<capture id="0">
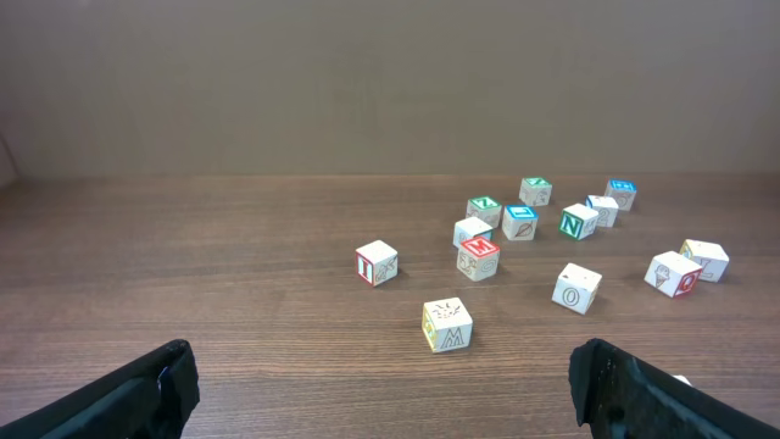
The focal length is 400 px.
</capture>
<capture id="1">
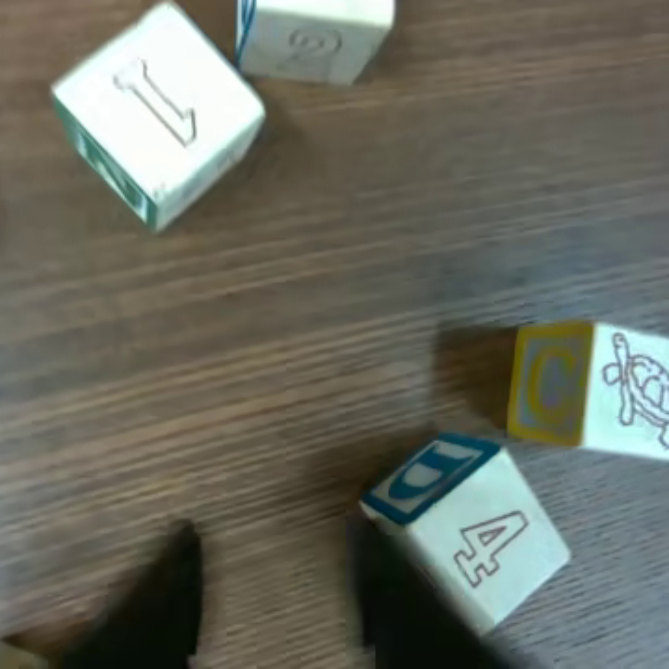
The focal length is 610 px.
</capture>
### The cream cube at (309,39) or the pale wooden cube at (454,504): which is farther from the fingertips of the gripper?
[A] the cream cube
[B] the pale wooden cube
[A] the cream cube

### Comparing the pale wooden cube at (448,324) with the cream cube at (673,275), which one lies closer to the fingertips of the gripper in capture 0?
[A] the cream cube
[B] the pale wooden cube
[B] the pale wooden cube

